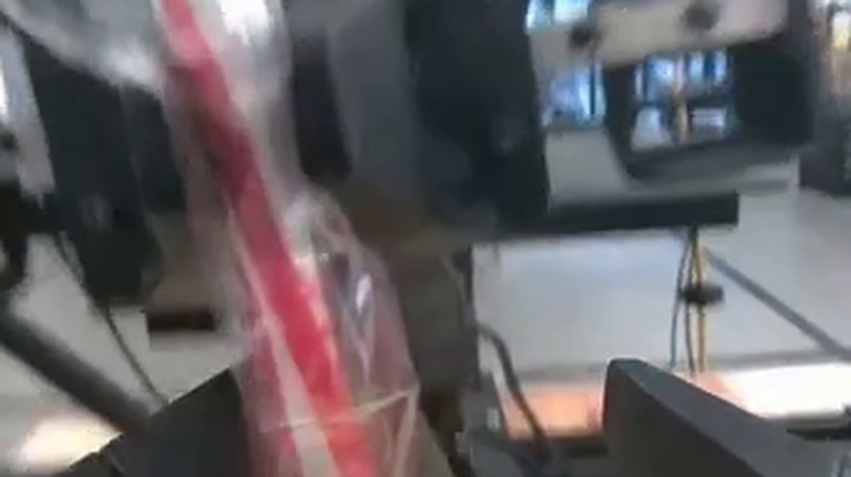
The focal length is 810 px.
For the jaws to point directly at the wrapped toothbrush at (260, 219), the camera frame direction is up.
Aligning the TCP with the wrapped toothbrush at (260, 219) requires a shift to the left.
